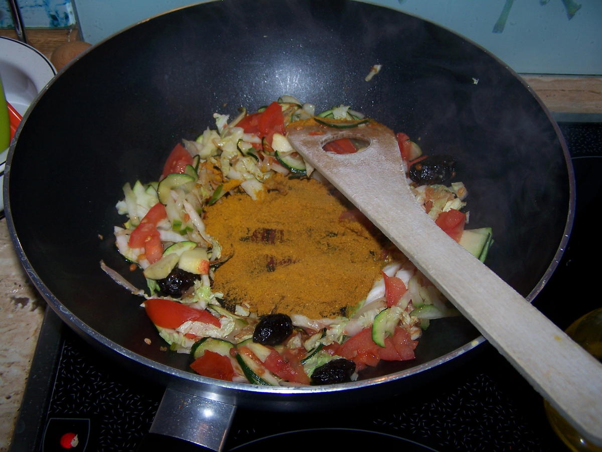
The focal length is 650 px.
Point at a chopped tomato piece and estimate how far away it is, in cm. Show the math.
Location: (175, 313)
Edge pixels: (144, 308), (219, 320)
Span in the image = √((219 − 144)² + (320 − 308)²) = 76 px
True span ≈ 4.0 cm
Depth = focal length × true span ÷ span in the image = 650 × 4.0 ÷ 76 = 34.2 cm
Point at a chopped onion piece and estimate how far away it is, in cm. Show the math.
Location: (121, 280)
Edge pixels: (100, 264), (145, 296)
Span in the image = √((145 − 100)² + (296 − 264)²) = 55 px
True span ≈ 3.0 cm
Depth = focal length × true span ÷ span in the image = 650 × 3.0 ÷ 55 = 35.5 cm
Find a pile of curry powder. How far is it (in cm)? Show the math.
Location: (295, 249)
Edge pixels: (208, 232), (382, 267)
Span in the image = √((382 − 208)² + (267 − 232)²) = 177 px
True span ≈ 10.0 cm
Depth = focal length × true span ÷ span in the image = 650 × 10.0 ÷ 177 = 36.7 cm
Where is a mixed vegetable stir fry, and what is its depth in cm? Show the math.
Location: (200, 255)
Edge pixels: (116, 228), (483, 258)
Span in the image = √((483 − 116)² + (258 − 228)²) = 368 px
True span ≈ 20.4 cm
Depth = focal length × true span ÷ span in the image = 650 × 20.4 ÷ 368 = 36.0 cm
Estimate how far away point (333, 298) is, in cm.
35.1
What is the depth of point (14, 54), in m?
0.420
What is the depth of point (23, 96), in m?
0.450
